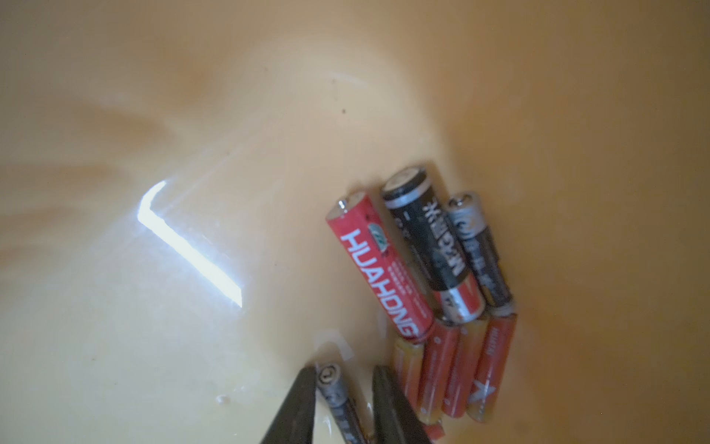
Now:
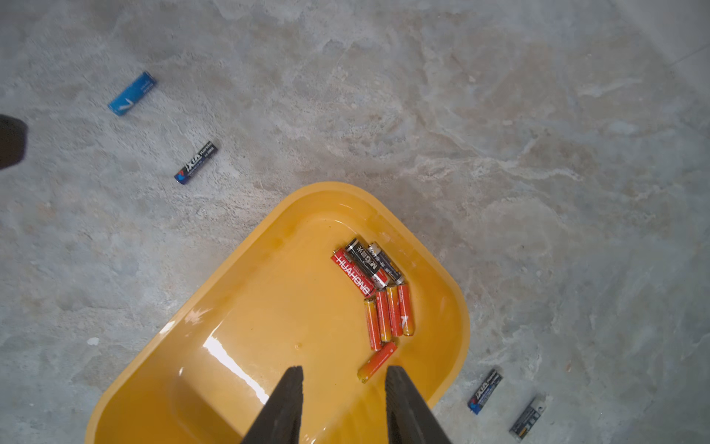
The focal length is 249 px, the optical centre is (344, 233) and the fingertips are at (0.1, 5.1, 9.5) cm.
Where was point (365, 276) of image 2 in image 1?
[419, 292]
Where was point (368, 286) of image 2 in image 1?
[417, 321]
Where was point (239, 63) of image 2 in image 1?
out of view
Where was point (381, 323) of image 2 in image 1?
[426, 390]
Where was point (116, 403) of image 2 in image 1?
out of view
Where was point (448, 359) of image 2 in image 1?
out of view
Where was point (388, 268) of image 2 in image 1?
[489, 274]
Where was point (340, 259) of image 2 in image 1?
[355, 237]
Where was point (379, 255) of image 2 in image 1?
[479, 236]
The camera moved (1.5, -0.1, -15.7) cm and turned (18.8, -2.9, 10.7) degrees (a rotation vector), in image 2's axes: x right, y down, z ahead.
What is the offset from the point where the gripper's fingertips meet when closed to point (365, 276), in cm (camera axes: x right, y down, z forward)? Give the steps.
In image 1: (419, 292)
Lens distortion: small
Corrected for the turn = (419, 292) rotated by (-18.8, 2.9, -10.7) degrees = (464, 371)
Disparity in x = 464 - 365 = 99 px
Pixels from centre = 464 - 344 = 120 px
Depth = (focal length · move right - pixels from centre · move ahead) / disparity = (249 · 1.5 - 120 · (-15.7)) / 99 = (373.5 - (-1884)) / 99 = 2257.5 / 99 = 22.8 cm
Right of the camera ≈ 1.9 cm
Down from the camera ≈ 3.6 cm
Offset = (right, down, depth) - fingertips = (1.9, 3.6, 22.8) - (0.1, 5.1, 9.5) = (1.8, -1.5, 13.3) cm
Would the fingertips close on that exact spot? no
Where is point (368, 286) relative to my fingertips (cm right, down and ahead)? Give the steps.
In image 1: (417, 321)
Lens distortion: small
Corrected for the turn = (417, 321) rotated by (-18.8, 2.9, -10.7) degrees = (473, 411)
Disparity in y = 411 - 286 = 125 px
Pixels from centre = 411 - 233 = 178 px
Depth = (focal length · move down - pixels from centre · move ahead) / disparity = (249 · (-0.1) - 178 · (-15.7)) / 125 = (-24.9 - (-2794.6)) / 125 = 2769.7 / 125 = 22.2 cm
Right of the camera ≈ 2.1 cm
Down from the camera ≈ 4.4 cm
Offset = (right, down, depth) - fingertips = (2.1, 4.4, 22.2) - (0.1, 5.1, 9.5) = (2.0, -0.7, 12.7) cm
Would the fingertips close on that exact spot? no
